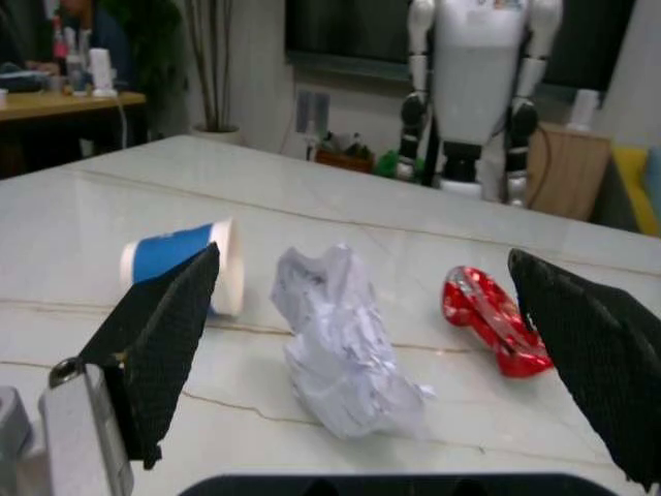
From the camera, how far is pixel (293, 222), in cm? Somewhere near 61.5cm.
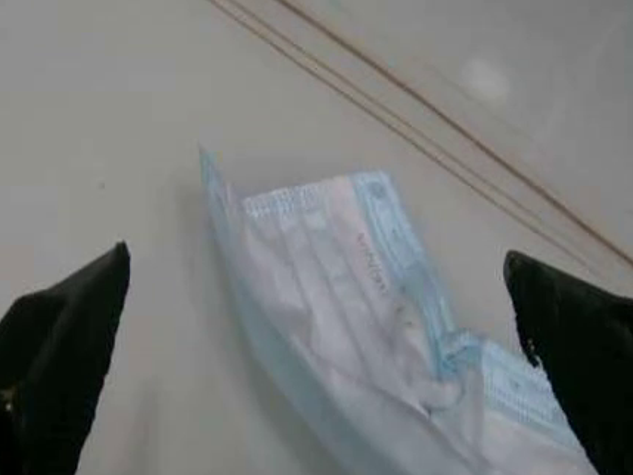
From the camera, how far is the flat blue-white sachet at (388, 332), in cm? Somewhere near 17.6cm.
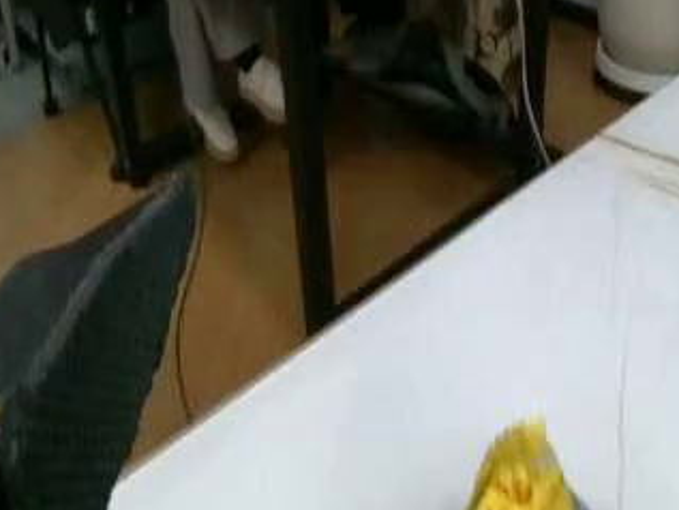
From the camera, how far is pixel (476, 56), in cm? Somewhere near 226.6cm.
